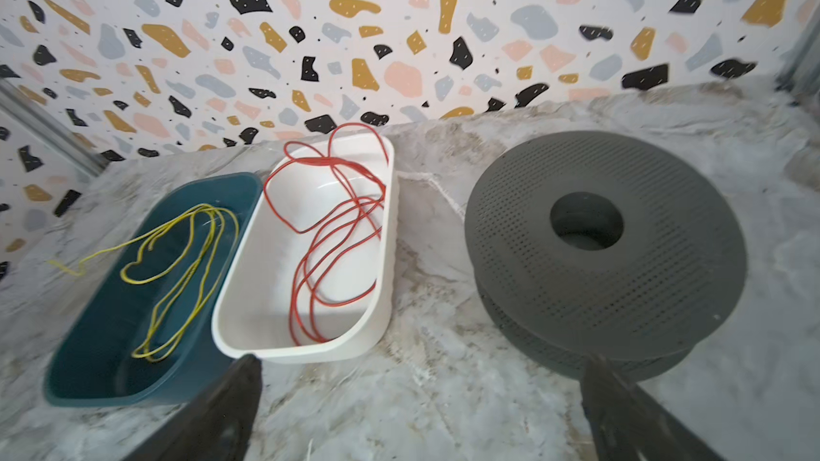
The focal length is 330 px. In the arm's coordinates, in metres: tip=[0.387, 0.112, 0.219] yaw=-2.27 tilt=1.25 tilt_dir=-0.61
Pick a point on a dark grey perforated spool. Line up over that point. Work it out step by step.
Dark grey perforated spool: pixel (667, 259)
Spot straight below the gripper: (491, 460)
Gap right in the picture ~ 0.145 m
Gap up in the picture ~ 0.093 m
Picture right, in the arm's axes = (cos(yaw), sin(yaw)) = (cos(-2.27), sin(-2.27)) = (-0.644, -0.765)
Picture up, in the arm's axes = (-sin(yaw), cos(yaw)) = (0.765, -0.644)
Move = gap right * picture right + gap up * picture up = 0.145 * (-0.644, -0.765) + 0.093 * (0.765, -0.644) = (-0.022, -0.171) m
New position = tip + move = (0.387, 0.112) + (-0.022, -0.171) = (0.365, -0.059) m
Length of the move = sqrt((-0.022)**2 + (-0.171)**2) = 0.172 m
Lined up already (within 0.02 m)? 0.172 >= 0.02, so no
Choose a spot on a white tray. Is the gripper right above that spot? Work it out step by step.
White tray: pixel (297, 354)
Spot straight below the gripper: (491, 460)
Gap right in the picture ~ -0.134 m
Gap up in the picture ~ 0.058 m
Picture right, in the arm's axes = (cos(yaw), sin(yaw)) = (cos(-2.27), sin(-2.27)) = (-0.644, -0.765)
Picture up, in the arm's axes = (-sin(yaw), cos(yaw)) = (0.765, -0.644)
Move = gap right * picture right + gap up * picture up = -0.134 * (-0.644, -0.765) + 0.058 * (0.765, -0.644) = (0.131, 0.065) m
New position = tip + move = (0.387, 0.112) + (0.131, 0.065) = (0.518, 0.177) m
Length of the move = sqrt(0.131**2 + 0.065**2) = 0.146 m
Lined up (within 0.02 m)? 0.146 >= 0.02, so no
